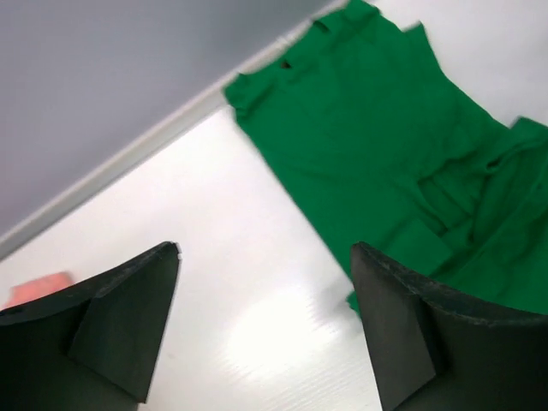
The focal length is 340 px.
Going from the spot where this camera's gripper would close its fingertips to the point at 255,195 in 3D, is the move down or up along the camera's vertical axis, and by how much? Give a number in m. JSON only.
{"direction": "up", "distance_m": 0.034}

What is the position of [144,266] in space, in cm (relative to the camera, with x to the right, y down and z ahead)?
(-4.5, 1.9, 11.3)

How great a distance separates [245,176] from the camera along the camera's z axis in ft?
1.340

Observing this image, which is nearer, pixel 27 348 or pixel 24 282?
pixel 27 348

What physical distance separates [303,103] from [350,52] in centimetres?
8.3

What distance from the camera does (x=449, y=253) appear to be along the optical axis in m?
0.306

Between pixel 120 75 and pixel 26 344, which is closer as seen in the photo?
pixel 26 344

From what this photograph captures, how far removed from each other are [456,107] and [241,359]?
0.353 m

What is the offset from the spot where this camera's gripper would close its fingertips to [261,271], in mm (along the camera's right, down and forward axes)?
(-11, 52, 227)

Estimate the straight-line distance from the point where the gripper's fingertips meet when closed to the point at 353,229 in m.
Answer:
0.220

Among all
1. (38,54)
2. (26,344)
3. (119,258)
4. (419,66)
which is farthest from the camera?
(119,258)

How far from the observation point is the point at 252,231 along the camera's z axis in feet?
1.280

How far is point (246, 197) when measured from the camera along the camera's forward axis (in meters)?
0.402

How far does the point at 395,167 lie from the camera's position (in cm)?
35.1

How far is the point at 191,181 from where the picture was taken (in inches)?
16.80

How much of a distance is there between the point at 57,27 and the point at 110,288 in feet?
1.050

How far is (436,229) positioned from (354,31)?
0.833ft

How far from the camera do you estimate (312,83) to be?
401 mm

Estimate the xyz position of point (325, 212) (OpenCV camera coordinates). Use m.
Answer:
(0.054, 0.003, 0.366)

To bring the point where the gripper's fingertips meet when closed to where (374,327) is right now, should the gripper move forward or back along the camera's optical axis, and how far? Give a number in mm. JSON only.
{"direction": "back", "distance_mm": 33}

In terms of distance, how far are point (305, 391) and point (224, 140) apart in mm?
302

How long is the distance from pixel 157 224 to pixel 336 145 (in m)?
0.241

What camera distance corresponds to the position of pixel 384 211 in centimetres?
34.6

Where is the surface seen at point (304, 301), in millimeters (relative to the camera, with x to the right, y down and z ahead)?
(30, 97, 357)

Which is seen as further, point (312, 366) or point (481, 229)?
point (312, 366)

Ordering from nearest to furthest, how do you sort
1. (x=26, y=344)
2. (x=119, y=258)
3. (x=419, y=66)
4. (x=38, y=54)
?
1. (x=26, y=344)
2. (x=38, y=54)
3. (x=419, y=66)
4. (x=119, y=258)

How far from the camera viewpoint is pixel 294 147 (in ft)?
1.282
